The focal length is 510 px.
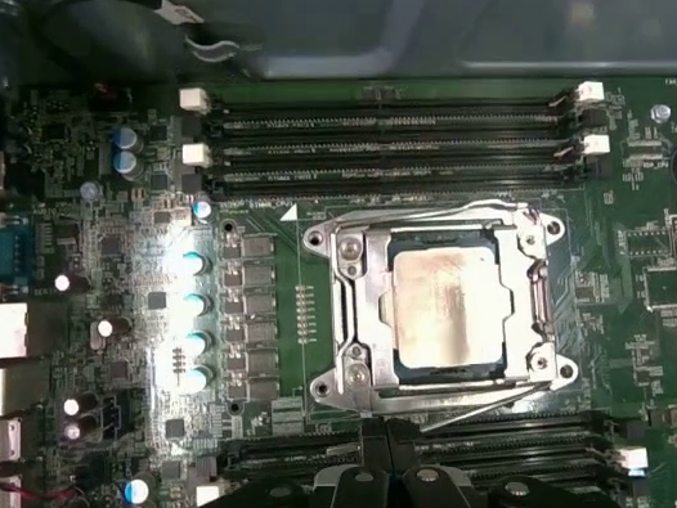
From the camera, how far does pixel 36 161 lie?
19.1 cm

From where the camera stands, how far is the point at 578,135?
192 mm

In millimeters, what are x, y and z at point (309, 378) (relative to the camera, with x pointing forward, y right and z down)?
(190, -11, 46)

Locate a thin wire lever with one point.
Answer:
(487,409)

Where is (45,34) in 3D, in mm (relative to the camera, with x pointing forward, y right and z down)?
(151, -86, -65)

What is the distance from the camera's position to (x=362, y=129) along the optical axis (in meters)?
0.196

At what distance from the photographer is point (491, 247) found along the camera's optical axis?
19.3cm

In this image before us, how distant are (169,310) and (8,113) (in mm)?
95

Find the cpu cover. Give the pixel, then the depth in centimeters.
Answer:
[355, 318], 18.9 centimeters

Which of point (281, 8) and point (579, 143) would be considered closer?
point (281, 8)

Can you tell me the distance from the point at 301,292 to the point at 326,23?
3.73 inches

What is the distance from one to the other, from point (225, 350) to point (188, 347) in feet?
0.046

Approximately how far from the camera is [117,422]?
176 millimetres

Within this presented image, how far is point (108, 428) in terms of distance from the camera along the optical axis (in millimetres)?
175

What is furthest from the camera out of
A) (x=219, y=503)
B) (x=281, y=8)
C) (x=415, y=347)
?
(x=415, y=347)

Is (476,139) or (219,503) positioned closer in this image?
(219,503)

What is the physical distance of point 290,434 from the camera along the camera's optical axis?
18.8 cm

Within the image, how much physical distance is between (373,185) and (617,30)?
0.336ft

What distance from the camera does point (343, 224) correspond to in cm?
19.1
